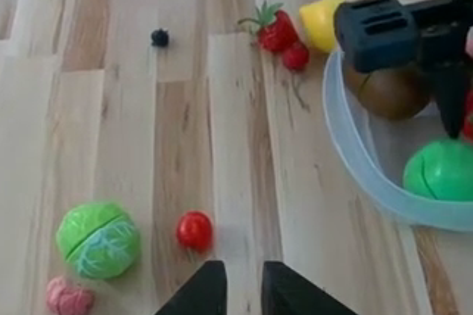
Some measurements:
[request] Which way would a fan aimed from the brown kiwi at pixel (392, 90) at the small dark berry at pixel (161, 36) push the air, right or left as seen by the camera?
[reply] left
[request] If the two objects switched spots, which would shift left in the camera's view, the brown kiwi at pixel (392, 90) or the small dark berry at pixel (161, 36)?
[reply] the brown kiwi
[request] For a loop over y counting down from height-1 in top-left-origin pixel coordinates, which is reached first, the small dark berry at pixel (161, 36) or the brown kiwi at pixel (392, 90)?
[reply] the brown kiwi
